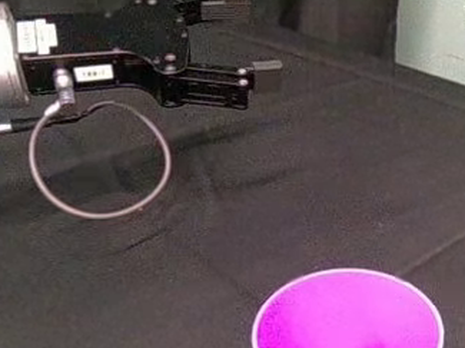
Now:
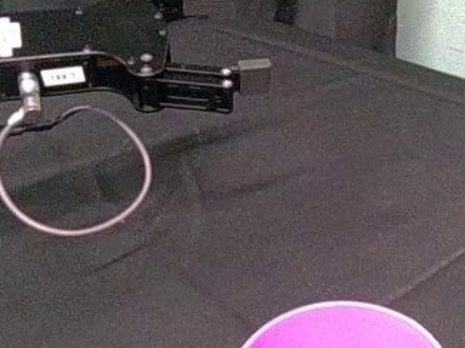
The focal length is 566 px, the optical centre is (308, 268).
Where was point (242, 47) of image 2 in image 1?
[251, 50]
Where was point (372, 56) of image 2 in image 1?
[373, 61]
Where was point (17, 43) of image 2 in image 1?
[54, 42]
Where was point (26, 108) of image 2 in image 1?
[62, 101]
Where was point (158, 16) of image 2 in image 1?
[179, 20]
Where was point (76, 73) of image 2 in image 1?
[105, 71]
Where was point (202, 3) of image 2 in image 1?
[219, 8]
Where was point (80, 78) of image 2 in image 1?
[109, 75]
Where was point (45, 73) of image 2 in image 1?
[77, 70]
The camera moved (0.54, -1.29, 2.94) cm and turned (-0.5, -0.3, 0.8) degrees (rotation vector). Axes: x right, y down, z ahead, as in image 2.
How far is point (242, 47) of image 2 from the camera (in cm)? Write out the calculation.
Same point in image 1: (251, 50)
Lens distortion: small
Without the rotation = (251, 50) rotated by (0.5, 0.3, -0.8) degrees = (251, 45)
Shift in x = 251 − 242 = 9 px, too small to triangulate
Estimated depth ≈ 67.1 cm
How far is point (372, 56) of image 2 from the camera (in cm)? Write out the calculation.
Same point in image 1: (373, 61)
Lens distortion: small
Without the rotation = (373, 61) rotated by (0.5, 0.3, -0.8) degrees = (373, 54)
Shift in y = 54 − 56 = -2 px, too small to triangulate
Estimated depth ≈ 61.6 cm
